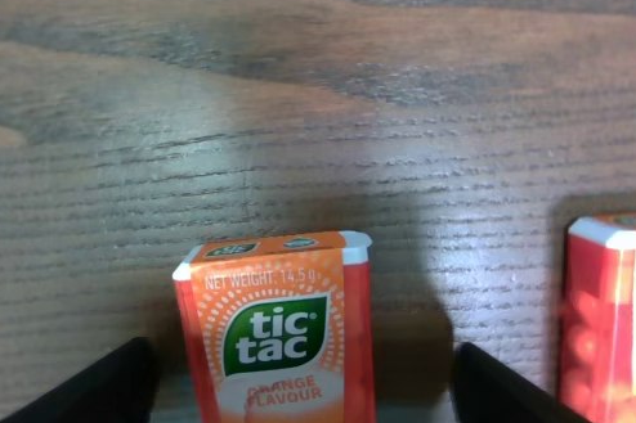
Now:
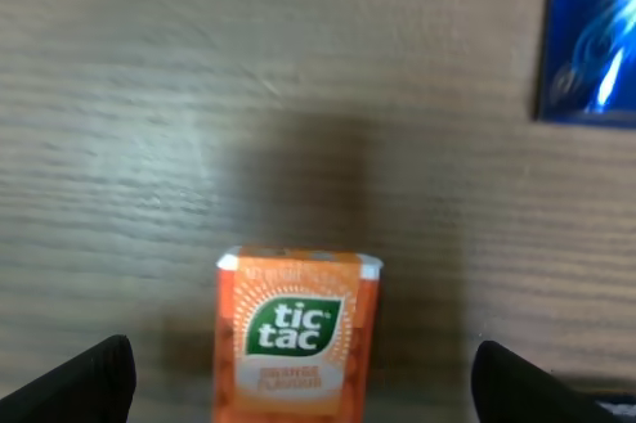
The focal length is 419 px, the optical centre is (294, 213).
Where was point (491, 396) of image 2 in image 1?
on the gripper
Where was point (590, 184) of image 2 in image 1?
out of view
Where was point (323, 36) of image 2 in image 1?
out of view
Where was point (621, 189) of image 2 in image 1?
out of view
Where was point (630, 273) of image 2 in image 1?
out of view
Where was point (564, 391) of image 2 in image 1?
on the gripper
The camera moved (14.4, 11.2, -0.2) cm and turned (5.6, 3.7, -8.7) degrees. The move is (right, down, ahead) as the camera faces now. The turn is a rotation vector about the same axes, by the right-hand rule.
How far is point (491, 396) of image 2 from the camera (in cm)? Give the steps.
Match in image 1: it moves with the camera, so can't triangulate
Estimated depth ≈ 8.1 cm
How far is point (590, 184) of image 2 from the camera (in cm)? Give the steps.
Match in image 1: out of view, so can't triangulate
Estimated depth ≈ 11.6 cm
